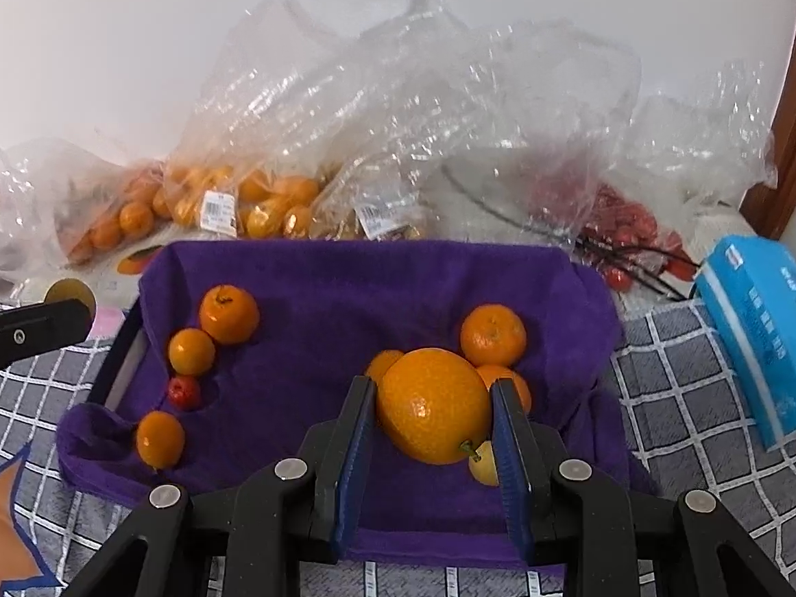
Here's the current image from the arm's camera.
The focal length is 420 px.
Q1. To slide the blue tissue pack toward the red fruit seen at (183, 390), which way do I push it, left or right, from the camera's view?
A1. Left

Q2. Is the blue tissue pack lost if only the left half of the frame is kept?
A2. Yes

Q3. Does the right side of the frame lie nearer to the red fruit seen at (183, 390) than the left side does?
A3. No

